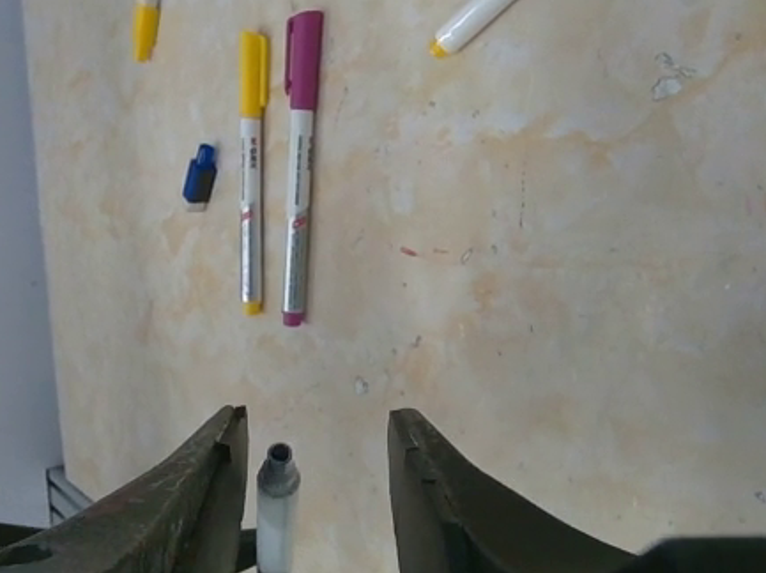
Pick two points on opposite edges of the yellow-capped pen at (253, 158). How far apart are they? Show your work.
Physical size ~ 13.8 cm
Opposite edges: (253, 32), (253, 313)
Size in pixels = 313 - 32 = 281 px
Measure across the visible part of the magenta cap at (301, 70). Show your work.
Physical size ~ 4.0 cm
Opposite edges: (299, 107), (305, 10)
Size in pixels = sqrt((305 - 299)**2 + (107 - 10)**2) = 97 px
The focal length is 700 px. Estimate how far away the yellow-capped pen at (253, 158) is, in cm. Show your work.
Distance = focal length * physical size / size in pixels = 700 * 13.8 / 281 = 34.4 cm
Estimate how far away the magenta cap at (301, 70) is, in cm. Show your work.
Distance = focal length * physical size / size in pixels = 700 * 4.0 / 97 = 28.9 cm
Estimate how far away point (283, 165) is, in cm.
33.7
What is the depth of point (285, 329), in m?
0.352
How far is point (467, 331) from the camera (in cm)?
25.2
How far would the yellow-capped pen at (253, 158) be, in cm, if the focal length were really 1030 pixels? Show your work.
Distance = focal length * physical size / size in pixels = 1030 * 13.8 / 281 = 50.6 cm
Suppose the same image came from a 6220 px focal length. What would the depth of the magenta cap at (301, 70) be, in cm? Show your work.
Distance = focal length * physical size / size in pixels = 6220 * 4.0 / 97 = 256.5 cm
